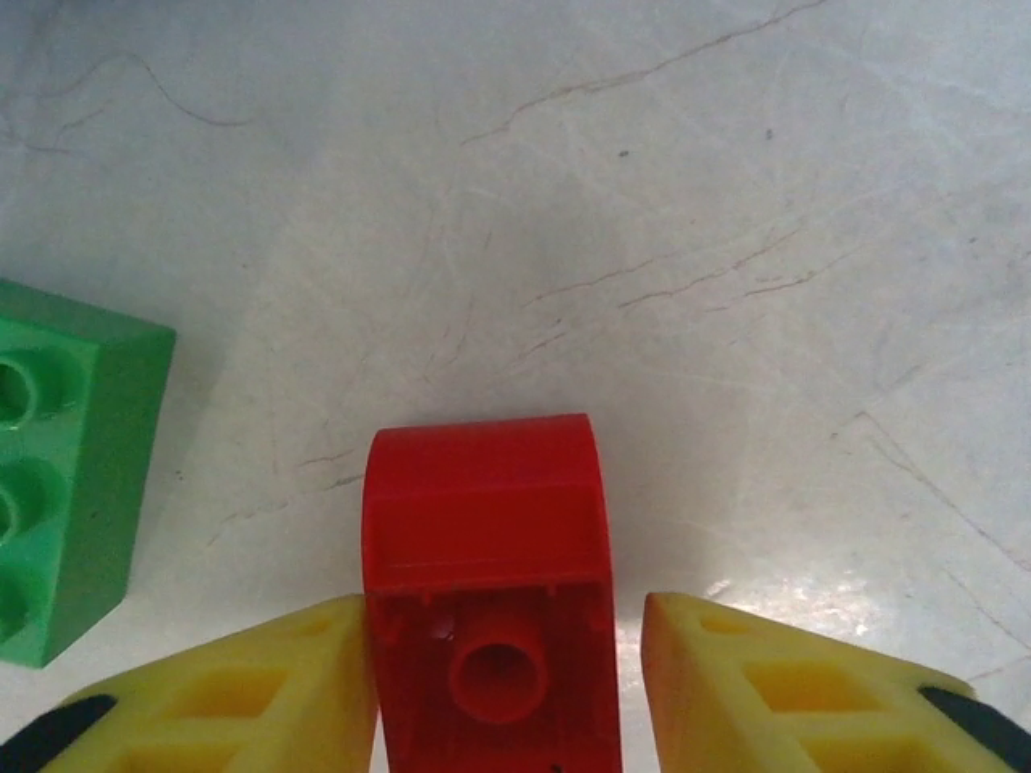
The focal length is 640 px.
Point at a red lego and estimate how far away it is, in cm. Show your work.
Pixel: (485, 527)
Edge pixels: (367, 606), (611, 592)
Apparent size = sqrt((611 - 367)^2 + (606 - 592)^2) = 244 px
Physical size: about 3.2 cm
Distance = focal length * physical size / apparent size = 640 * 3.2 / 244 = 8.4 cm
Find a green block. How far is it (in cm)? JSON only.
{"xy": [84, 369], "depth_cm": 8.0}
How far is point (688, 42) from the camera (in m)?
0.09
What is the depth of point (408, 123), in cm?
9.2
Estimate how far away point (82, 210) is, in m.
0.09
